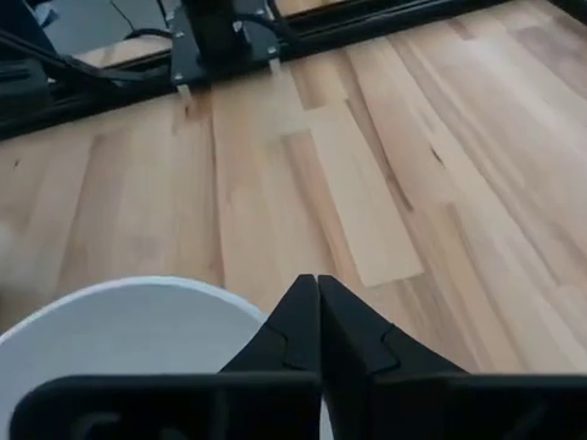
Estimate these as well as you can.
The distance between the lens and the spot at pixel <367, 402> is 0.06 m.
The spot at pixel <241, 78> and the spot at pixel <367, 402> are 0.44 m apart.
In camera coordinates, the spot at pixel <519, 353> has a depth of 0.22 m.
